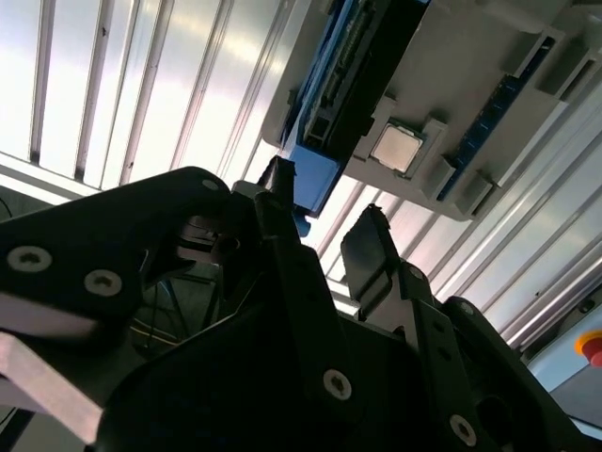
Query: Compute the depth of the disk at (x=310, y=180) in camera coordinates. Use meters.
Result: about 0.165 meters
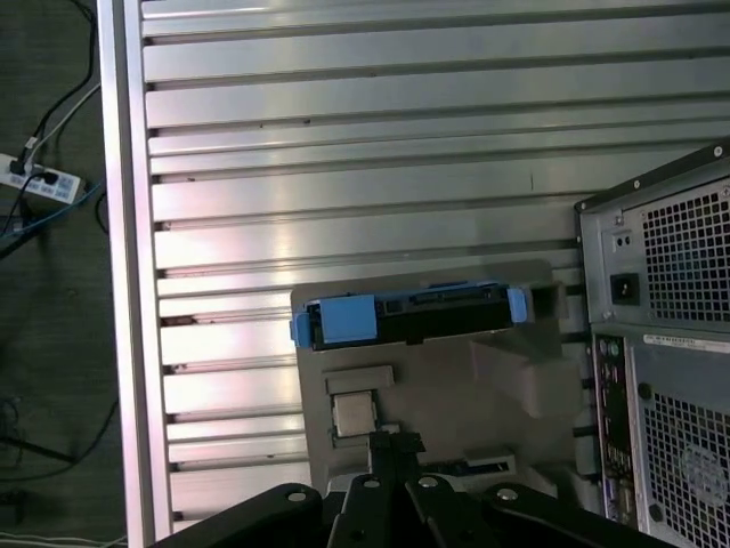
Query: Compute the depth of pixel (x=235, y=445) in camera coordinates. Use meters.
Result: about 0.372 meters
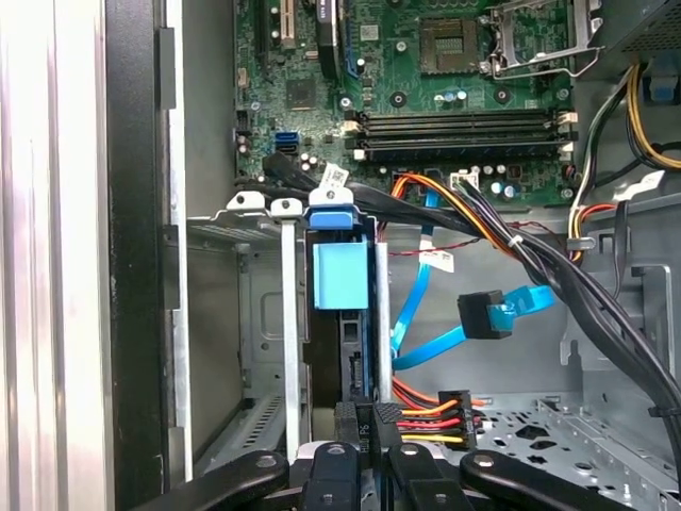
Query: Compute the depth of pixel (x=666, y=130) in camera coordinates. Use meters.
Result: about 0.307 meters
